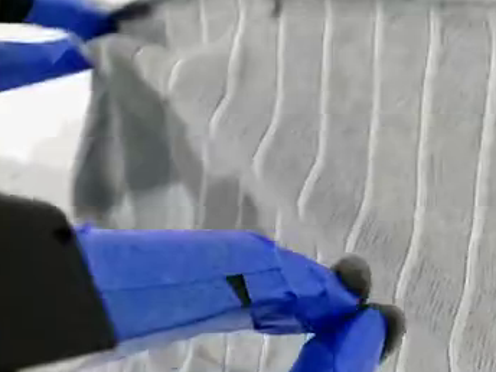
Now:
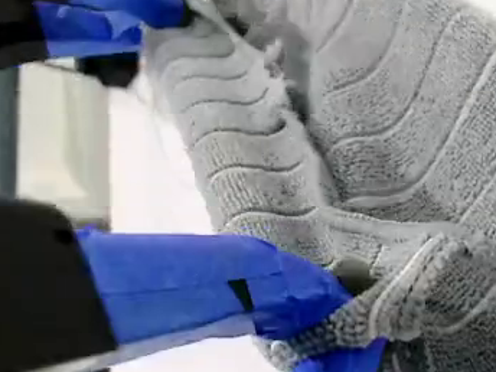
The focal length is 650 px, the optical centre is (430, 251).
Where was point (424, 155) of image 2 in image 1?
hidden
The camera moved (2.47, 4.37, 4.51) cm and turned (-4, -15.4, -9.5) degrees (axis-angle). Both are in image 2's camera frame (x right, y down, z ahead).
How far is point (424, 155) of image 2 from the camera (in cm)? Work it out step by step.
Match in image 1: hidden, so can't triangulate
Estimated depth ≈ 20.4 cm
